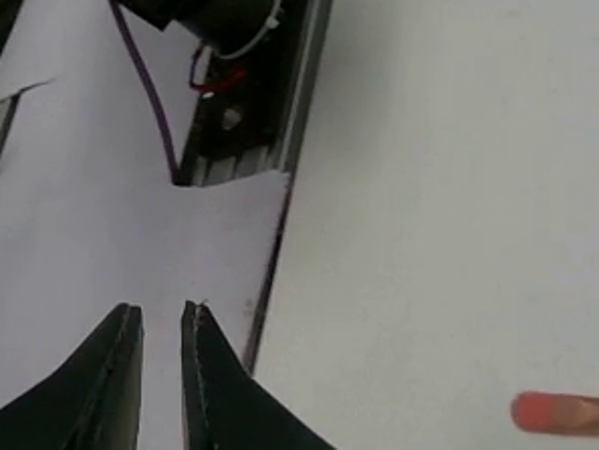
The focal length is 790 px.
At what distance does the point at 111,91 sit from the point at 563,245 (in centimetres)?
48.8

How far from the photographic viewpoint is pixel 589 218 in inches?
13.36

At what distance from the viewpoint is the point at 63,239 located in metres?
0.648

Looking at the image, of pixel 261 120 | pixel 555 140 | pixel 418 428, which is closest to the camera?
pixel 418 428

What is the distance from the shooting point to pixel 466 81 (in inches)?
16.63

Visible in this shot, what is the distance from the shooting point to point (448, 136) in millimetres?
413

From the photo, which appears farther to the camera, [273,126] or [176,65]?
[176,65]

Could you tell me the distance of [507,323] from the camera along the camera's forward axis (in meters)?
0.342

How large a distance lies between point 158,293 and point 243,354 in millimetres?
105

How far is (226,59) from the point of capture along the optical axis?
1.843 feet

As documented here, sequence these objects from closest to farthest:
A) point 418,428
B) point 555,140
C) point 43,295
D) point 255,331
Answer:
point 418,428, point 555,140, point 255,331, point 43,295

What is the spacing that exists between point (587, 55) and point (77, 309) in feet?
1.258

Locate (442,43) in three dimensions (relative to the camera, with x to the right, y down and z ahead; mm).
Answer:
(78, -100, 450)

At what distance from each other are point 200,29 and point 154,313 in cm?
19.5

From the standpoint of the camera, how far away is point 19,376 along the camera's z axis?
59.3 cm

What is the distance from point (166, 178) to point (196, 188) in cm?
4.4

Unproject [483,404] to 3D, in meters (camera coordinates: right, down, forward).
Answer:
(0.073, 0.073, 0.332)

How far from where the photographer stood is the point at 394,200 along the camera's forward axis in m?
0.419

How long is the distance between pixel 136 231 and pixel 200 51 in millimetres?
142

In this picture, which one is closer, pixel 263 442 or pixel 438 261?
pixel 263 442

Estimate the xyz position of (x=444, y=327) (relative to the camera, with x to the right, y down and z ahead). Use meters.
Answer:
(0.063, 0.046, 0.361)

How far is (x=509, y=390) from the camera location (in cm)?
32.7

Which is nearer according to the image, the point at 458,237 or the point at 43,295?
the point at 458,237
